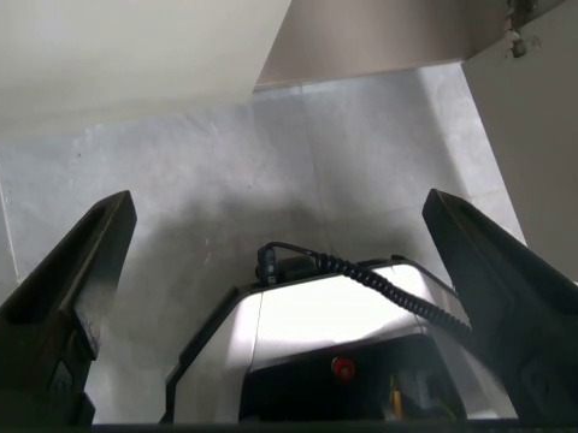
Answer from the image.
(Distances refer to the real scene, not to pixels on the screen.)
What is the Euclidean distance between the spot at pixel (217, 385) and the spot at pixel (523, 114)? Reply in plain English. The 3D distance between the spot at pixel (217, 385) and the spot at pixel (523, 114) comes to 591 mm.
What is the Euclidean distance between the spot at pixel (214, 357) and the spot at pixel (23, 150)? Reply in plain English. The 3D distance between the spot at pixel (214, 357) and the spot at pixel (23, 150) comes to 457 mm.
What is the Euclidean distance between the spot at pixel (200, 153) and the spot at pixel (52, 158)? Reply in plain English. The 3D distance between the spot at pixel (200, 153) and the spot at pixel (52, 158) comes to 244 mm.
